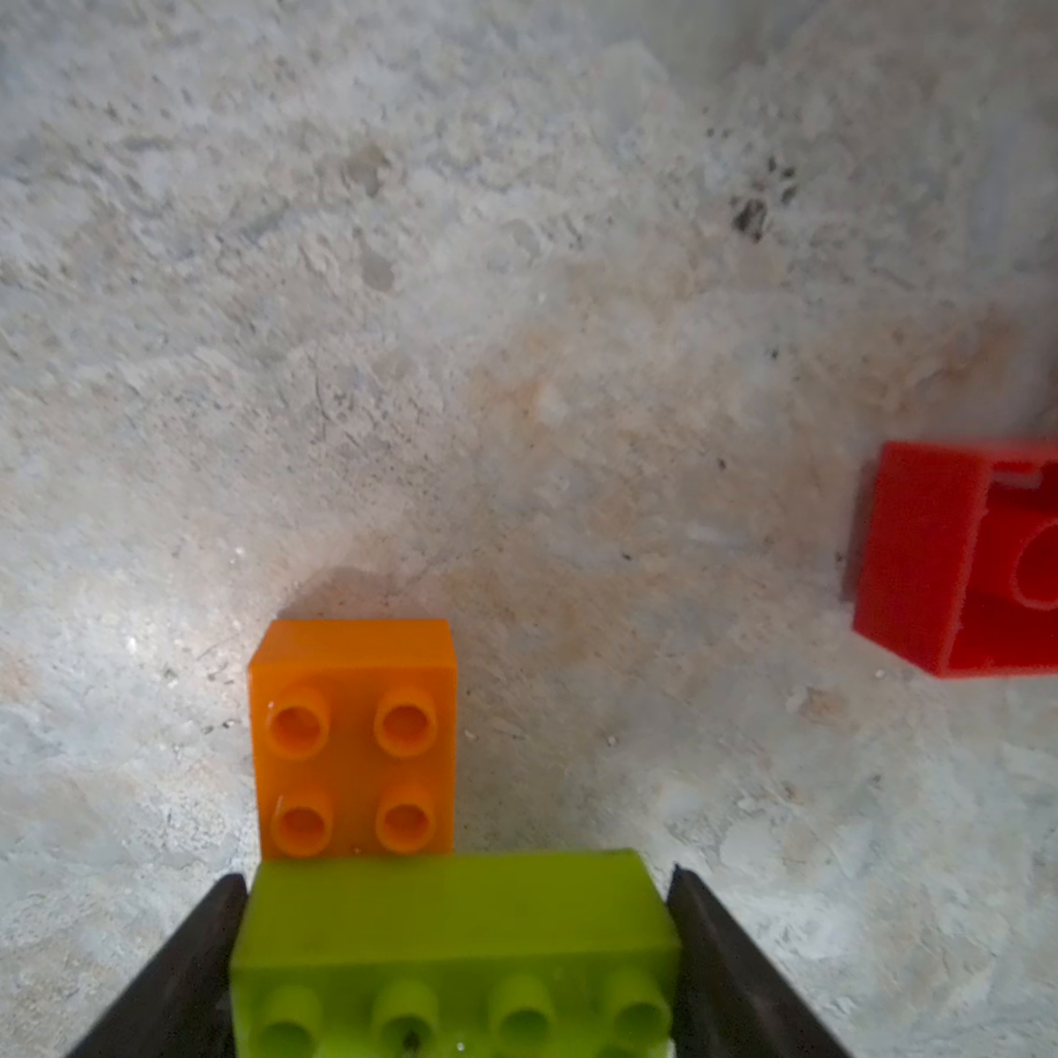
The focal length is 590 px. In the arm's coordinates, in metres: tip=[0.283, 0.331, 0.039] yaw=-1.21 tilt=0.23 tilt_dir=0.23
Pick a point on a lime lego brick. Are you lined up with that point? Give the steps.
Lime lego brick: pixel (450, 954)
Going straight down, the gripper lands at: (451, 898)
Error right in the picture ≈ 0.000 m
Error up in the picture ≈ 0.009 m (measured parallel to the ground, though from here the point appears below the landing spot)
Picture right, in the arm's axes = (cos(yaw), sin(yaw)) = (cos(-1.21), sin(-1.21)) = (0.353, -0.936)
Picture up, in the arm's axes = (-sin(yaw), cos(yaw)) = (0.936, 0.353)
Move = error right * picture right + error up * picture up = 0.000 * (0.353, -0.936) + 0.009 * (0.936, 0.353) = (0.008, 0.003) m
Goal = tip + move = (0.283, 0.331) + (0.008, 0.003) = (0.291, 0.334) m
Length of the move = sqrt(0.008^2 + 0.003^2) = 0.009 m
Lined up (within 0.02 m)? 0.009 < 0.02, so yes
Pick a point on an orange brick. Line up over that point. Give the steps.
Orange brick: pixel (353, 733)
Going straight down, the gripper lands at: (451, 898)
Error right in the picture ≈ -0.014 m
Error up in the picture ≈ 0.027 m
Picture right, in the arm's axes = (cos(yaw), sin(yaw)) = (cos(-1.21), sin(-1.21)) = (0.353, -0.936)
Picture up, in the arm's axes = (-sin(yaw), cos(yaw)) = (0.936, 0.353)
Move = error right * picture right + error up * picture up = -0.014 * (0.353, -0.936) + 0.027 * (0.936, 0.353) = (0.020, 0.023) m
Goal = tip + move = (0.283, 0.331) + (0.020, 0.023) = (0.303, 0.354) m
Length of the move = sqrt(0.020^2 + 0.023^2) = 0.030 m
Lined up to begin with (within 0.02 m)? 0.030 >= 0.02, so no
